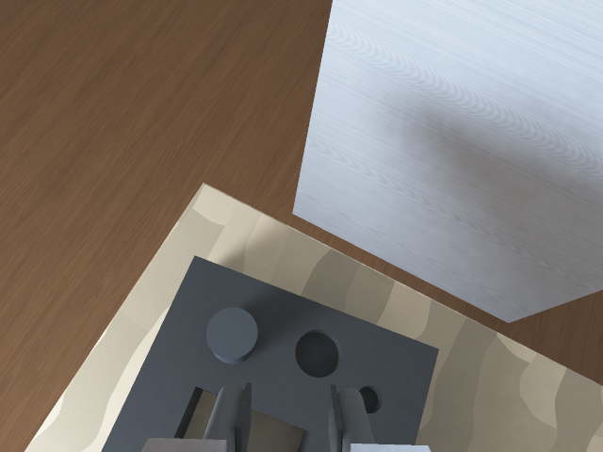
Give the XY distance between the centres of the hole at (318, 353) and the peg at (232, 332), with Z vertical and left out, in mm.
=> 68 mm.
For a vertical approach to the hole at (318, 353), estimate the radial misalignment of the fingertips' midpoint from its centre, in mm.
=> 57 mm.
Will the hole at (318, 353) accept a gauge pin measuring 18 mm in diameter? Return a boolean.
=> True
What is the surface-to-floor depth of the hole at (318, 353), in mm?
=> 15 mm.
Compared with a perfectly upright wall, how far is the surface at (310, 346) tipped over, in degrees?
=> 90°.
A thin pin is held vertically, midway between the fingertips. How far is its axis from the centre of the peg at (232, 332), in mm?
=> 59 mm.
